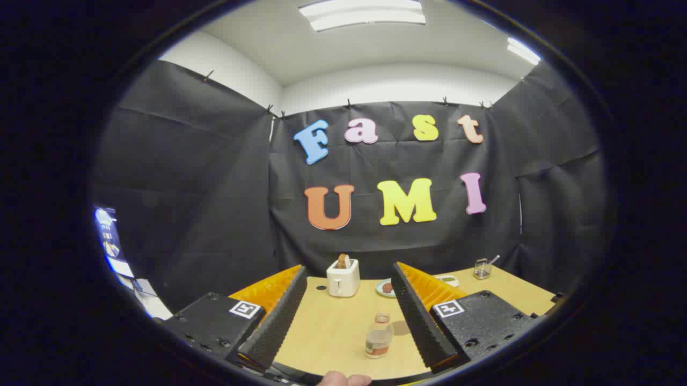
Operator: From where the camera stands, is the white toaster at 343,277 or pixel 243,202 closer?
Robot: the white toaster at 343,277
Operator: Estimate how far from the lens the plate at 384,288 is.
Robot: roughly 736 mm
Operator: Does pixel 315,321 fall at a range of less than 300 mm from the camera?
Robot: no
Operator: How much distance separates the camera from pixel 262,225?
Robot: roughly 980 mm
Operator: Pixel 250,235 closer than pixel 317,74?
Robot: yes
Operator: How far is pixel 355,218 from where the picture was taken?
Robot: roughly 1030 mm
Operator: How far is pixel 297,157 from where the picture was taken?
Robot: roughly 1197 mm
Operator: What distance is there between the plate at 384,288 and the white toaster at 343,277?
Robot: roughly 246 mm
